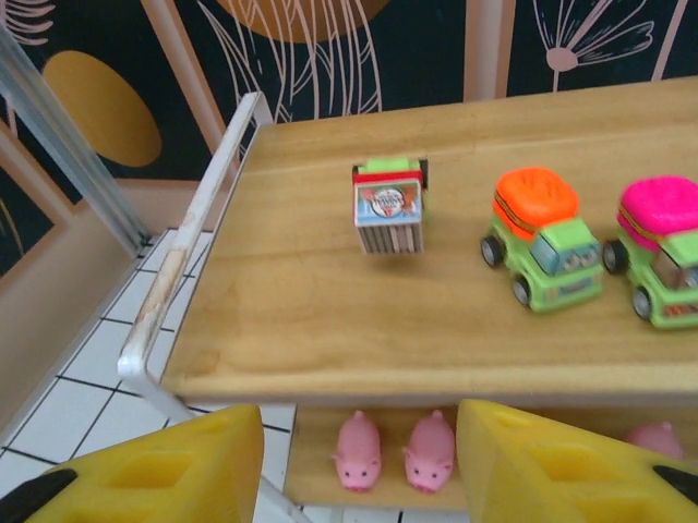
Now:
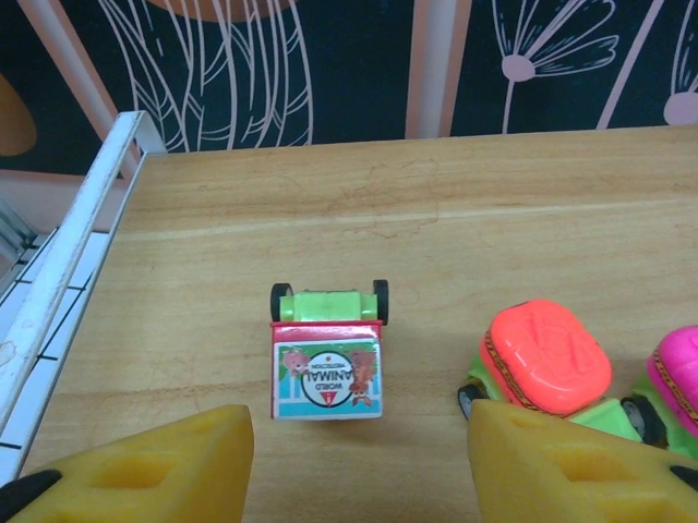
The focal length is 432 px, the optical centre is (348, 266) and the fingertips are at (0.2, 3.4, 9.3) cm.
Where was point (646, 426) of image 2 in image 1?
[616, 257]
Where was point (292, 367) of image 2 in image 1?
[366, 197]
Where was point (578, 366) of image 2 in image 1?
[552, 196]
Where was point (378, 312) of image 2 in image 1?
[419, 173]
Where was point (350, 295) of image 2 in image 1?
[402, 160]
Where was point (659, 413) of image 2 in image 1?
[625, 245]
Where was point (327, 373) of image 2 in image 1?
[387, 200]
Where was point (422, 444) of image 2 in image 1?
[451, 276]
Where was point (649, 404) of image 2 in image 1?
[620, 242]
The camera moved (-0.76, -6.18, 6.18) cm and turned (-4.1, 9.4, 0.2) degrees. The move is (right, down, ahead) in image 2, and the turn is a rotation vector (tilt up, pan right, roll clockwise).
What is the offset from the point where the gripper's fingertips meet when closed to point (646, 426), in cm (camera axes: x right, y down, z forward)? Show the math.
Match in image 1: (616, 257)
Lens distortion: small
Without the rotation = (616, 257) rotated by (4.1, -9.4, -0.2) degrees = (527, 227)
Disparity in y = 227 - 426 = -199 px
Pixels from centre = 227 - 266 = -39 px
Depth = (focal length * move down - pixels from centre * move ahead) / disparity = (432 * (-6.18) - (-39) * 6.18) / (-199) = (-2669.76 - (-241.02)) / (-199) = -2428.74 / (-199) = 12.2 cm
Right of the camera = (x - centre x) * depth / focal length = (646 - 348) * 12.2 / 432 = 8.4 cm
Down from the camera = (y - centre y) * depth / focal length = (426 - 266) * 12.2 / 432 = 4.5 cm
From the fingertips = (right, down, depth) - fingertips = (8.4, 4.5, 12.2) - (0.2, 3.4, 9.3) = (8.2, 1.1, 2.9) cm
Would the fingertips close on that exact spot? no
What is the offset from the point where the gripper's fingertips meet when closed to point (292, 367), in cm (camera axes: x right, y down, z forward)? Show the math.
Match in image 1: (366, 197)
Lens distortion: small
Without the rotation = (366, 197) rotated by (4.1, -9.4, -0.2) degrees = (294, 164)
Disparity in y = 164 - 367 = -203 px
Pixels from centre = 164 - 266 = -102 px
Depth = (focal length * move down - pixels from centre * move ahead) / disparity = (432 * (-6.18) - (-102) * 6.18) / (-203) = (-2669.76 - (-630.36)) / (-203) = -2039.4 / (-203) = 10.0 cm
Right of the camera = (x - centre x) * depth / focal length = (292 - 348) * 10.0 / 432 = -1.3 cm
Down from the camera = (y - centre y) * depth / focal length = (367 - 266) * 10.0 / 432 = 2.3 cm
From the fingertips = (right, down, depth) - fingertips = (-1.3, 2.3, 10.0) - (0.2, 3.4, 9.3) = (-1.5, -1.1, 0.7) cm
Would the fingertips close on that exact spot? maybe
